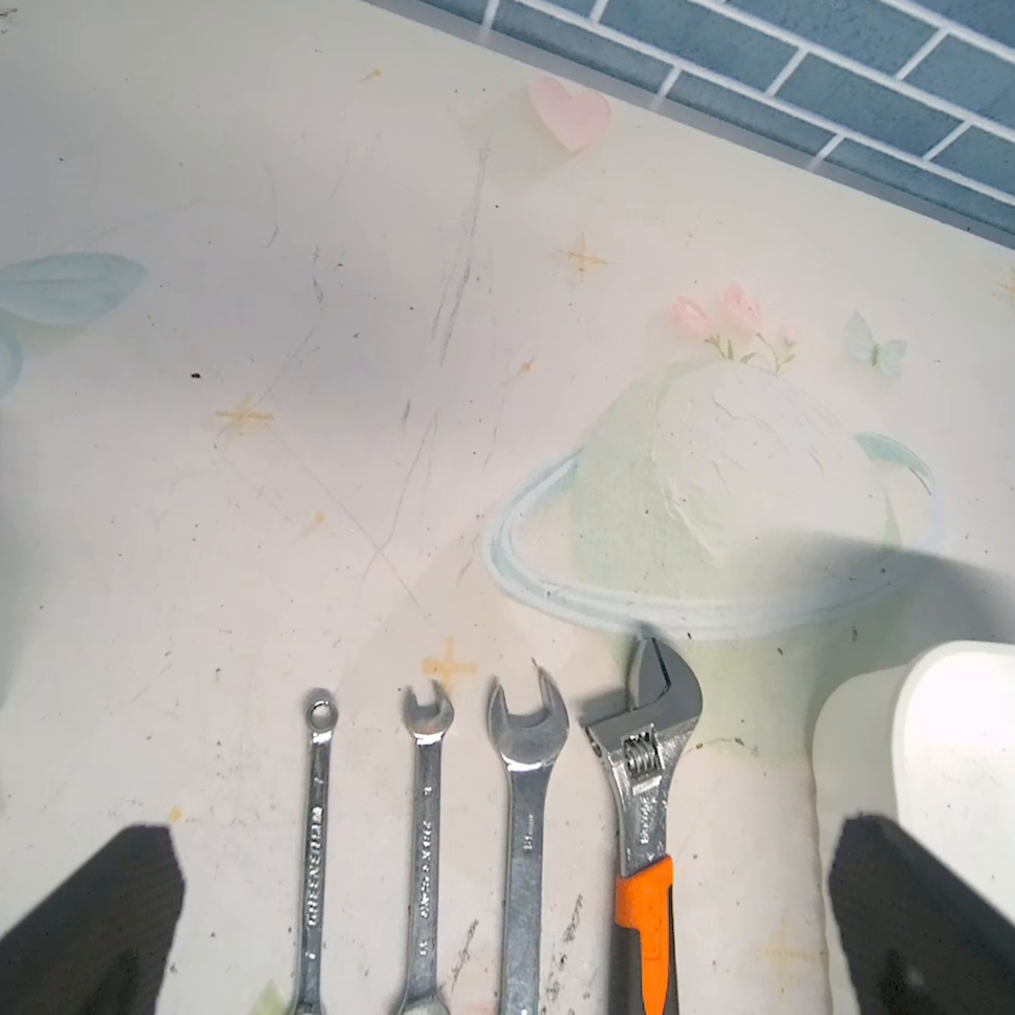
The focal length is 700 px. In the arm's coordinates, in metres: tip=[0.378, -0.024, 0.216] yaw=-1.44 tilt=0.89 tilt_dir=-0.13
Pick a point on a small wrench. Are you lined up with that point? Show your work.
Small wrench: pixel (319, 711)
Going straight down, the gripper lands at: (343, 761)
Error right in the picture ≈ -0.011 m
Error up in the picture ≈ 0.018 m
Picture right, in the arm's axes = (cos(yaw), sin(yaw)) = (cos(-1.44), sin(-1.44)) = (0.130, -0.991)
Picture up, in the arm's axes = (-sin(yaw), cos(yaw)) = (0.991, 0.130)
Move = error right × picture right + error up × picture up = -0.011 × (0.130, -0.991) + 0.018 × (0.991, 0.130) = (0.016, 0.013) m
Goal = tip + move = (0.378, -0.024) + (0.016, 0.013) = (0.394, -0.011) m
Length of the move = √(0.016² + 0.013²) = 0.021 m
Lined up (within 0.02 m)? 0.021 ≥ 0.02, so no
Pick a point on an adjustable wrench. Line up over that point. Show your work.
Adjustable wrench: pixel (641, 741)
Going straight down, the gripper lands at: (343, 761)
Error right in the picture ≈ 0.125 m
Error up in the picture ≈ 0.006 m
Picture right, in the arm's axes = (cos(yaw), sin(yaw)) = (cos(-1.44), sin(-1.44)) = (0.130, -0.991)
Picture up, in the arm's axes = (-sin(yaw), cos(yaw)) = (0.991, 0.130)
Move = error right × picture right + error up × picture up = 0.125 × (0.130, -0.991) + 0.006 × (0.991, 0.130) = (0.022, -0.123) m
Goal = tip + move = (0.378, -0.024) + (0.022, -0.123) = (0.400, -0.147) m
Length of the move = √(0.022² + (-0.123)²) = 0.125 m
Already lined up (within 0.02 m)? 0.125 ≥ 0.02, so no
